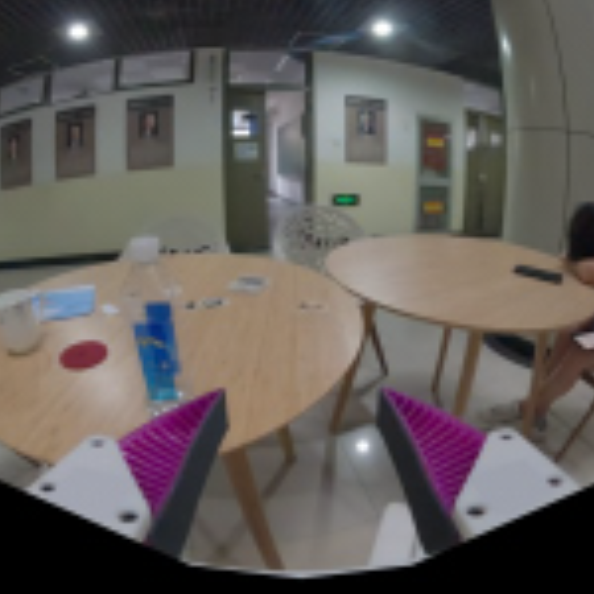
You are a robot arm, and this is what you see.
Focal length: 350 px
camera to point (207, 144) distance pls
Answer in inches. 135 inches
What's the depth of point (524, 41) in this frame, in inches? 45 inches
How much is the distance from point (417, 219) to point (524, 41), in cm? 325 centimeters
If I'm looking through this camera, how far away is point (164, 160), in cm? 337 centimeters
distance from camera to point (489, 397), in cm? 136 centimeters
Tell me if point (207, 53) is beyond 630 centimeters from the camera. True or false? false
